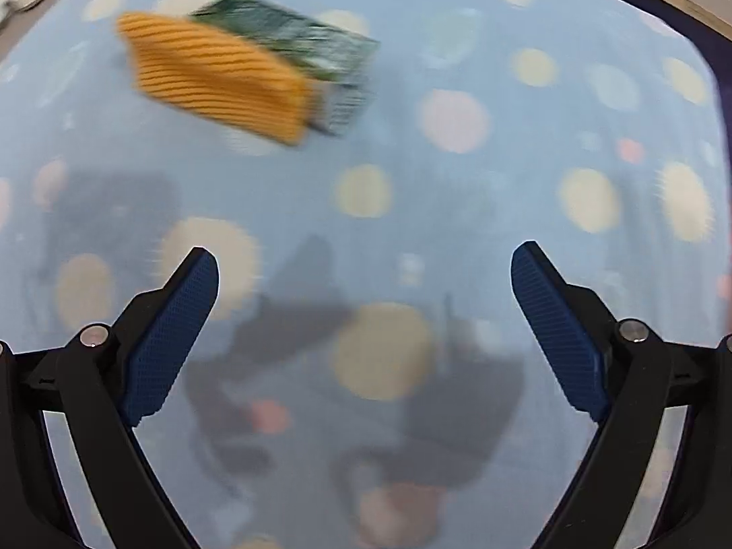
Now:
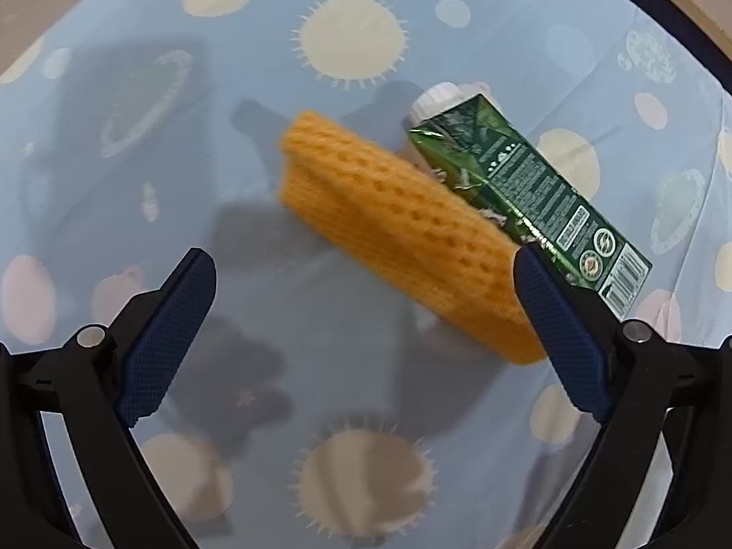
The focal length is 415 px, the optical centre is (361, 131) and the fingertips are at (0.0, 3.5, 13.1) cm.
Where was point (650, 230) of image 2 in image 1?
[421, 52]
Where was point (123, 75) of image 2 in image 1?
[50, 64]
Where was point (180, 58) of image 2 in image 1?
[82, 45]
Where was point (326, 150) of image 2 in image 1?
[146, 30]
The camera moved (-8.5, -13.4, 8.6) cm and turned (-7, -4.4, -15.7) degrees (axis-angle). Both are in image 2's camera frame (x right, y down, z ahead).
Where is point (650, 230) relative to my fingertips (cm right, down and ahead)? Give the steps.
Match in image 1: (421, 52)
Lens distortion: too large to triangulate
Depth by eye ≈ 19.8 cm
Right of the camera ≈ 17.2 cm
Down from the camera ≈ 5.8 cm
From the fingertips = (right, down, depth) - fingertips = (17.2, 5.8, 19.8) - (0.0, 3.5, 13.1) = (17.2, 2.3, 6.7) cm
If I closed now, would that point be between the fingertips? no
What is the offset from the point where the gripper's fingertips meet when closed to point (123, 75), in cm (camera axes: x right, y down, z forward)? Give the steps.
Match in image 1: (50, 64)
Lens distortion: too large to triangulate
Depth by eye ≈ 21.3 cm
Right of the camera ≈ -13.9 cm
Down from the camera ≈ -3.3 cm
From the fingertips = (right, down, depth) - fingertips = (-13.9, -3.3, 21.3) - (0.0, 3.5, 13.1) = (-13.9, -6.8, 8.2) cm
If I closed now, would that point be between the fingertips? no
